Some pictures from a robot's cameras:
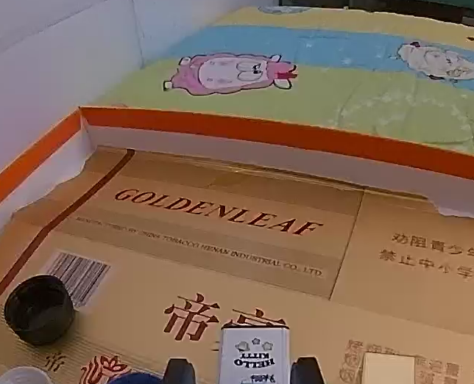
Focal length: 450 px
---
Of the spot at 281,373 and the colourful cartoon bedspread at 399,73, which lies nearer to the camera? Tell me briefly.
Looks like the spot at 281,373.
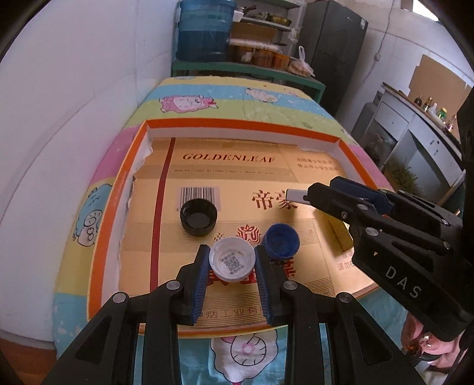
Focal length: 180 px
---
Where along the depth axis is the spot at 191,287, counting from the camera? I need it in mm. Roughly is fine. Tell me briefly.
77 mm, roughly.
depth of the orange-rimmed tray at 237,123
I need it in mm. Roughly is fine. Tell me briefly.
Approximately 228 mm.
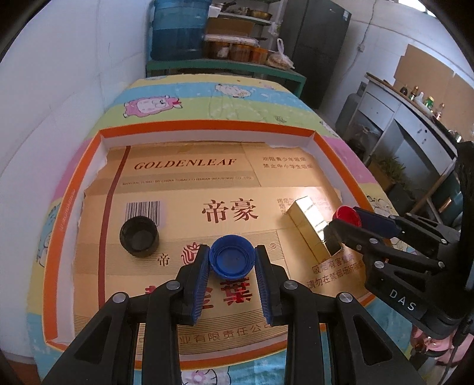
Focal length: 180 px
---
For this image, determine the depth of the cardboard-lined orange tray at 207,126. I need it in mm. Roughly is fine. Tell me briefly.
Its depth is about 209 mm.
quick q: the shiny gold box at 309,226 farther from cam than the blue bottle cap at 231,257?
yes
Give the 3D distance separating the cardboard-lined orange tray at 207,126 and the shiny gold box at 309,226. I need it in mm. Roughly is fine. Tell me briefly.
approx 163 mm
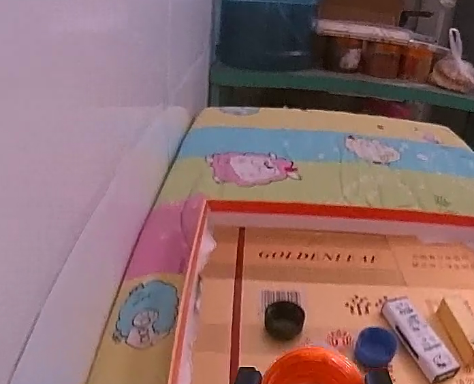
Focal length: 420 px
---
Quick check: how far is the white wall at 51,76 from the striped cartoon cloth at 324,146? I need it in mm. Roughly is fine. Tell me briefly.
I'd say 474 mm.
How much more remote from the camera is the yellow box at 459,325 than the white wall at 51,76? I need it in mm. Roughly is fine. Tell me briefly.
49 mm more distance.
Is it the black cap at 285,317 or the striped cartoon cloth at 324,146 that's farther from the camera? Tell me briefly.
The striped cartoon cloth is further away.
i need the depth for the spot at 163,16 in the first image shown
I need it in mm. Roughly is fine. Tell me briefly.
That's 495 mm.
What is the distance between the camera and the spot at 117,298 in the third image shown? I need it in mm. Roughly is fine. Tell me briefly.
Close to 64 mm.
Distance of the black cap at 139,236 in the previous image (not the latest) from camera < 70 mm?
no
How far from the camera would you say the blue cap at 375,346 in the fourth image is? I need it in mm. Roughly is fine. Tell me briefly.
275 mm, roughly.
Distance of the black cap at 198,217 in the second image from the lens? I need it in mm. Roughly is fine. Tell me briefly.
Its depth is about 152 mm.
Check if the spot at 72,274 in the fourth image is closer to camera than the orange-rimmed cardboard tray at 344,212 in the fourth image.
yes
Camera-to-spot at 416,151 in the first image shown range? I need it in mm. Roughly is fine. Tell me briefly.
That's 218 mm.
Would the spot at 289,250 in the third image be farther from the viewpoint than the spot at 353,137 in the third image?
no
